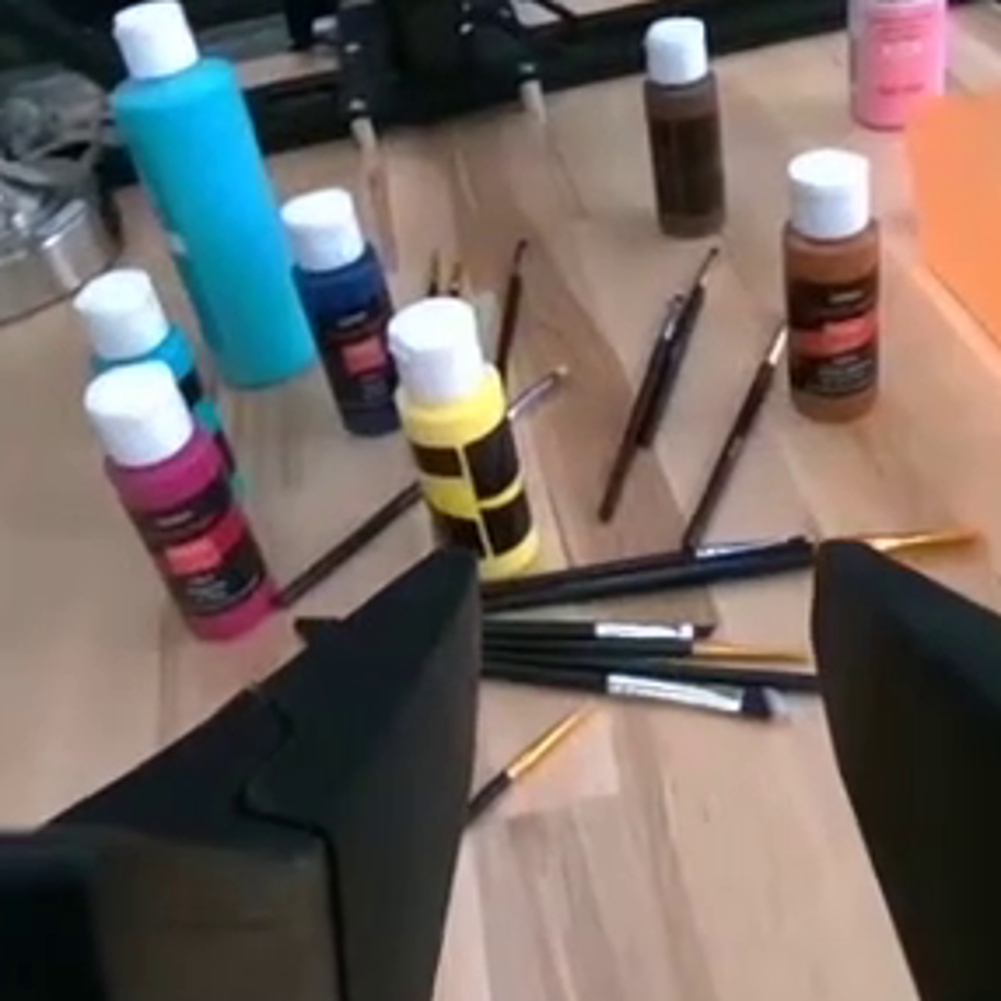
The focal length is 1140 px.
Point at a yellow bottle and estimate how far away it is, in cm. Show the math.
Location: (446, 376)
Edges: (415, 450), (507, 429)
Apparent span = sqrt((507 - 415)^2 + (450 - 429)^2) = 94 px
True span ≈ 3.0 cm
Distance from the camera = focal length * true span / apparent span = 1140 * 3.0 / 94 = 36.4 cm
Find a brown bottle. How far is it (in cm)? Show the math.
Location: (834, 253)
Edges: (785, 287), (876, 287)
Apparent span = 876 - 785 = 91 px
True span ≈ 3.1 cm
Distance from the camera = focal length * true span / apparent span = 1140 * 3.1 / 91 = 38.8 cm
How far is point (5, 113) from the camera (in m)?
0.665
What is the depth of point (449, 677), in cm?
8.6
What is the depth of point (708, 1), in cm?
76.5
